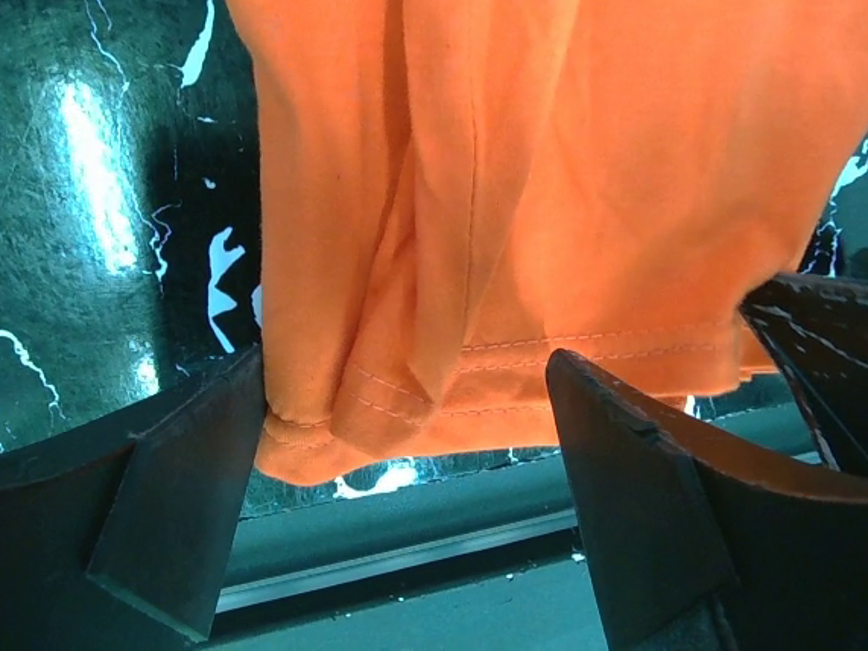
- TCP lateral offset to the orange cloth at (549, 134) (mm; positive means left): -33
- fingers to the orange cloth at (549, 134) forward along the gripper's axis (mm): 34
